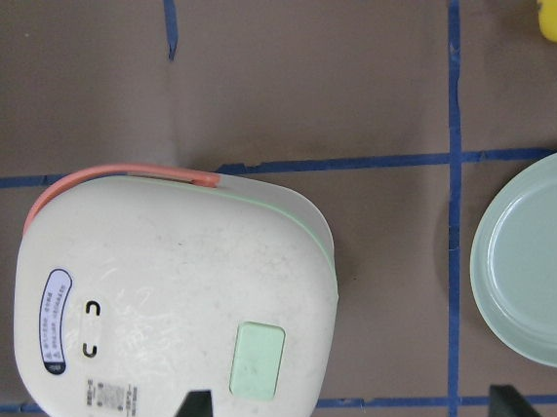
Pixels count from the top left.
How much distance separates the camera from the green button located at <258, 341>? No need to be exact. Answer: 25 cm.
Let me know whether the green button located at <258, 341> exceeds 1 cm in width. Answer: Yes.
